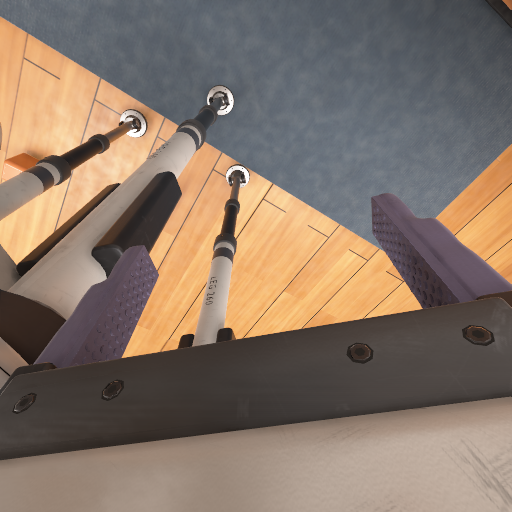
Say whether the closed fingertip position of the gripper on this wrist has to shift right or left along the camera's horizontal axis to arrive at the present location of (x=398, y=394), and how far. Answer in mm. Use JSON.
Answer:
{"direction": "right", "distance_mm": 22}

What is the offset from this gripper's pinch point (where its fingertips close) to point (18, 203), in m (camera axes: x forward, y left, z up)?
(0.389, 0.418, 0.084)

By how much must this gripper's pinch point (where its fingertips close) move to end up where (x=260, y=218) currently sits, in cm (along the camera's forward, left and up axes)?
(120.9, -1.9, 15.8)

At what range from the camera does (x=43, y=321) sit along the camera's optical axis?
5.88 inches

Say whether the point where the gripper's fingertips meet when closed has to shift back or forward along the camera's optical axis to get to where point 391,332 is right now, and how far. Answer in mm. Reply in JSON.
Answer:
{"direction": "back", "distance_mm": 93}

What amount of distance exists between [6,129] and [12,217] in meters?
0.389

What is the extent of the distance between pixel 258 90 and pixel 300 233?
608 millimetres

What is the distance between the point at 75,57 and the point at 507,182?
170.2 cm

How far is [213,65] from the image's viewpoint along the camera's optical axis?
1042 millimetres

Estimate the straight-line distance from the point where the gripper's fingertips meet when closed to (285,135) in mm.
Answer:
1110

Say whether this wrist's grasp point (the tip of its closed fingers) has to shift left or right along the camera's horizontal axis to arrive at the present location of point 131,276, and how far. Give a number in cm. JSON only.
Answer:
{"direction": "left", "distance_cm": 5.6}

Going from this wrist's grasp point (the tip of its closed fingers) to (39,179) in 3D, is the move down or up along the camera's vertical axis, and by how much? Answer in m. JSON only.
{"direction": "up", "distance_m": 0.140}

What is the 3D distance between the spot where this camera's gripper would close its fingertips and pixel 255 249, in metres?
1.295

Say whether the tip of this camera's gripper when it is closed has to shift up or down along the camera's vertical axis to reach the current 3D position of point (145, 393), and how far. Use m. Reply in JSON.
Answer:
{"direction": "down", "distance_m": 0.036}

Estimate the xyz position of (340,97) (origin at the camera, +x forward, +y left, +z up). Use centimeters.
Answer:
(109.4, -30.1, 56.4)

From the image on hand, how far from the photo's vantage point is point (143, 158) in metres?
1.221

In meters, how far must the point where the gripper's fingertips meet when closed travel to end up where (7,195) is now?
0.567

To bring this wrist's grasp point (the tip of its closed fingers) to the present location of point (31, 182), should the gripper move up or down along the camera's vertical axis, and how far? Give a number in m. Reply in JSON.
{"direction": "up", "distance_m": 0.129}

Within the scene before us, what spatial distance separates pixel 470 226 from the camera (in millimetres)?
1381

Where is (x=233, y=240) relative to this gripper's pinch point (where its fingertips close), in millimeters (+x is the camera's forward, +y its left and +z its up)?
(611, 56, 30)
